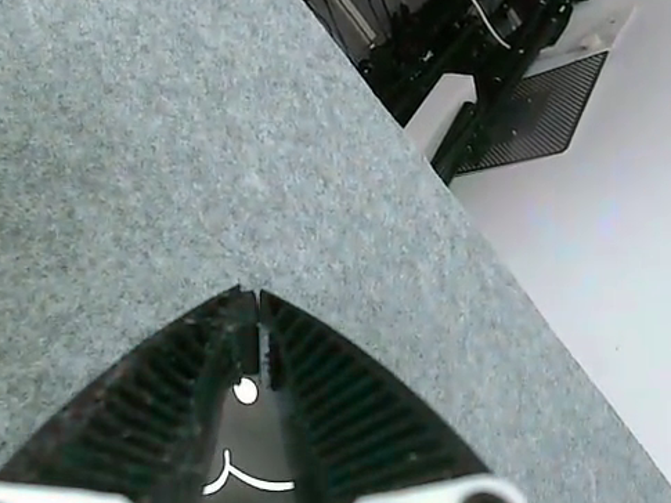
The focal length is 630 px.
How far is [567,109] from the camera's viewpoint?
3.866 ft

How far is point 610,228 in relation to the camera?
893 millimetres

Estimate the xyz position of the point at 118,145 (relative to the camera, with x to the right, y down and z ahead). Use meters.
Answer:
(-0.110, -0.053, 0.309)

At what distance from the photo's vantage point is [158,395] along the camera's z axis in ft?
0.327

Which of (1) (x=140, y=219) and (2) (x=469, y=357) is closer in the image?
(1) (x=140, y=219)

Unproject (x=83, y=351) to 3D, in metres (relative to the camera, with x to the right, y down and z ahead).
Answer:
(-0.118, 0.047, 0.292)

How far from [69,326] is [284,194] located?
0.139 meters

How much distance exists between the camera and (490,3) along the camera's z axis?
1532mm

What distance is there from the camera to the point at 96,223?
30.0cm

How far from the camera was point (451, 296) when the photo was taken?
1.428 feet

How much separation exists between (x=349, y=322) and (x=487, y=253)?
0.433 ft

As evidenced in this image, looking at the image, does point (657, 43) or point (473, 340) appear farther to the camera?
point (657, 43)

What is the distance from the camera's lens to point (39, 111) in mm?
289

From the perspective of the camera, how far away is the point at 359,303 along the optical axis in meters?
0.390

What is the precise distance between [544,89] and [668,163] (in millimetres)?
435

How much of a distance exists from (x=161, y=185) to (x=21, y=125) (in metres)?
0.072

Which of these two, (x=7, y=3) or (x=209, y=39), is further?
(x=209, y=39)

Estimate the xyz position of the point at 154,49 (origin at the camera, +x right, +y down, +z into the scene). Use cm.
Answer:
(-9.6, -10.8, 32.4)

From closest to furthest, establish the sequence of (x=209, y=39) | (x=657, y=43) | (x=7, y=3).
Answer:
1. (x=7, y=3)
2. (x=209, y=39)
3. (x=657, y=43)

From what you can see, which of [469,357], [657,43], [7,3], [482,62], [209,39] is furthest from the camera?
[482,62]

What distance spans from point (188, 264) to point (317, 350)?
22.3cm

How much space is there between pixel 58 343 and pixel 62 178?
0.253ft

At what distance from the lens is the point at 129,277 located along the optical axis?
1.008 ft
